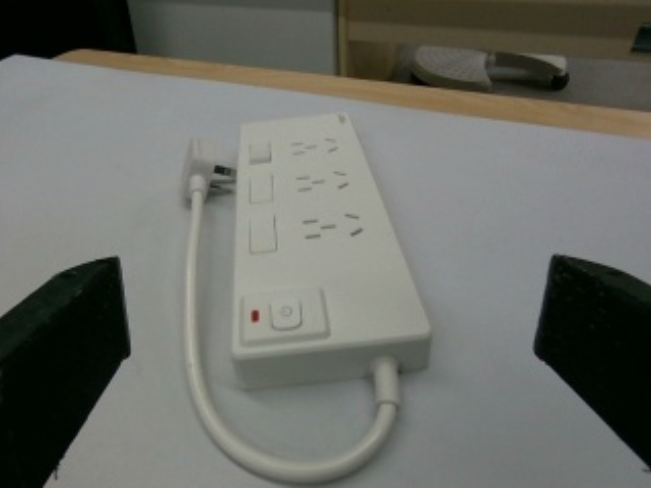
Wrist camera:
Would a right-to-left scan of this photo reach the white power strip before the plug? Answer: Yes
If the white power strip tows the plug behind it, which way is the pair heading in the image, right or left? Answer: Right
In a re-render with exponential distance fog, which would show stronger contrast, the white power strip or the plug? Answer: The white power strip
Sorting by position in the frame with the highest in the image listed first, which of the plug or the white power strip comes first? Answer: The plug
